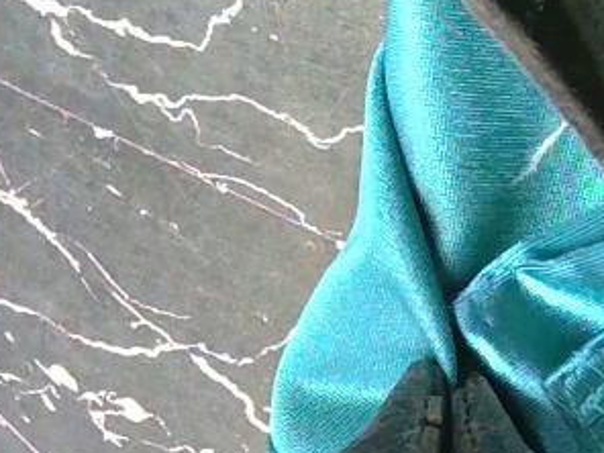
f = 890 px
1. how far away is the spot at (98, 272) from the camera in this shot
21.2 cm from the camera.
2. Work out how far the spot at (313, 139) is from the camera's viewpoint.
Roughly 16.9 cm.
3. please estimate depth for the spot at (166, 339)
Looks like 20.8 cm.
